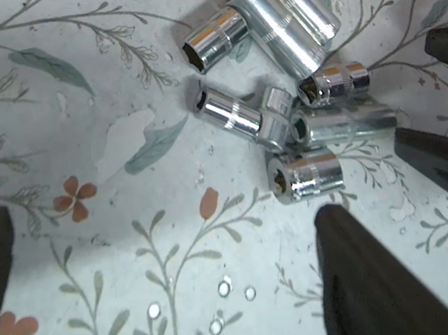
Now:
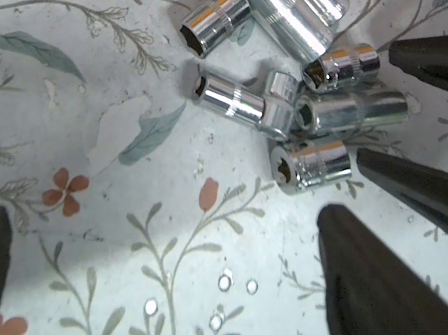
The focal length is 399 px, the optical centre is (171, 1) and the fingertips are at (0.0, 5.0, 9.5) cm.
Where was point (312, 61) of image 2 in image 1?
[306, 77]
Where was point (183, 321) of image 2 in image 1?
[184, 325]
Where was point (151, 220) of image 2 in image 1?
[154, 226]
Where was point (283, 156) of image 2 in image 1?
[279, 167]
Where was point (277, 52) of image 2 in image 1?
[273, 69]
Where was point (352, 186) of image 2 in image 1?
[345, 198]
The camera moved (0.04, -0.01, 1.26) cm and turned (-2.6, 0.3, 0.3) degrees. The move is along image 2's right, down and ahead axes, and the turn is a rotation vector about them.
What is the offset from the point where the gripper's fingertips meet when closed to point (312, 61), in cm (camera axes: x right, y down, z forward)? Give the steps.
Same point in image 1: (306, 77)
Lens distortion: small
With the camera's turn undone = (306, 77) rotated by (2.6, -0.3, -0.3) degrees = (303, 58)
Disparity in x = 303 - 312 = -9 px, too small to triangulate
Estimated depth: about 17.0 cm
Right of the camera: about 6.0 cm
Down from the camera: about 2.4 cm
From the fingertips = (right, down, depth) - fingertips = (6.0, 2.4, 17.0) - (0.0, 5.0, 9.5) = (6.0, -2.6, 7.5) cm
Is that point where the fingertips would close? no
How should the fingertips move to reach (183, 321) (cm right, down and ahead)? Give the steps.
Same point in image 1: (184, 325)
Lens distortion: small
With the camera's turn undone = (184, 325) rotated by (2.6, -0.3, -0.3) degrees = (183, 296)
Disparity in y = 296 - 321 = -25 px
Pixels from centre = 296 - 1 = 295 px
Depth = (focal length * move down - pixels from centre * move ahead) / disparity = (399 * (-0.01) - 295 * 1.26) / (-25) = (-3.99 - 371.7) / (-25) = -375.69 / (-25) = 15.0 cm
Right of the camera: about 0.5 cm
Down from the camera: about 11.3 cm
From the fingertips = (right, down, depth) - fingertips = (0.5, 11.3, 15.0) - (0.0, 5.0, 9.5) = (0.5, 6.3, 5.5) cm
Is that point where the fingertips would close? no
